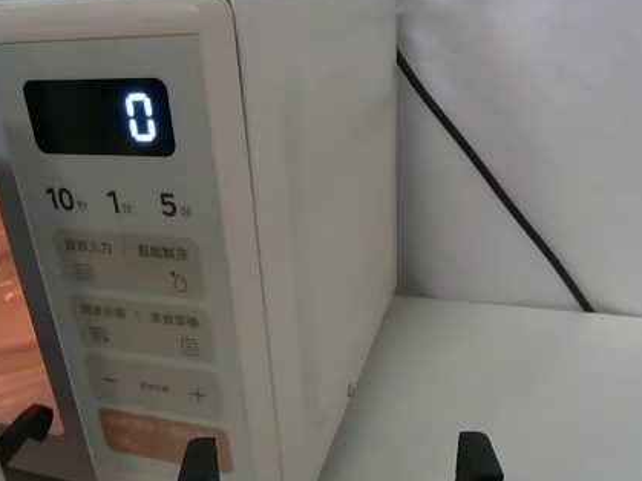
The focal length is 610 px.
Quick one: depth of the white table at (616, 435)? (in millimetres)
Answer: 359 millimetres.
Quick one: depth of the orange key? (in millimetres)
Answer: 243 millimetres.
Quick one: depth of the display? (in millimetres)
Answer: 189 millimetres.
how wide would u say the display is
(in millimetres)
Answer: 24 millimetres.
